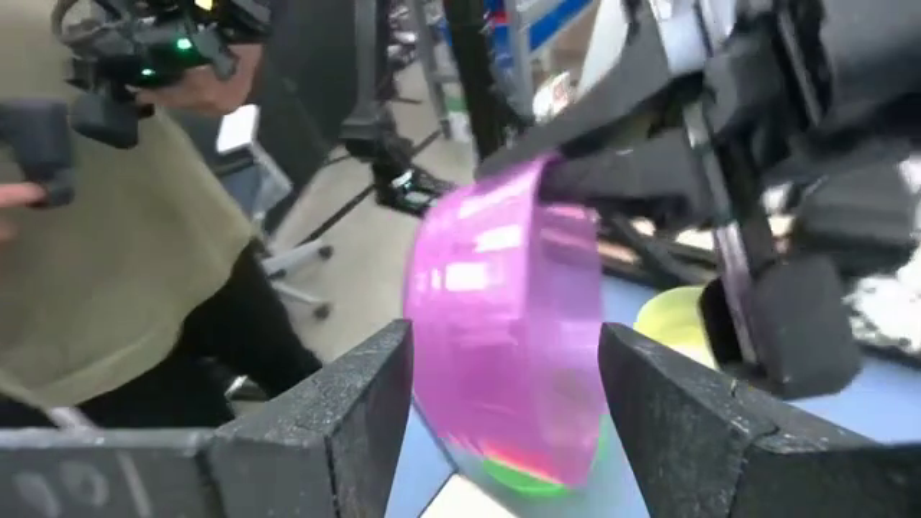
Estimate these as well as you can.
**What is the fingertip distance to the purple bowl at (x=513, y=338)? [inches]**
Something like 1.0 inches.

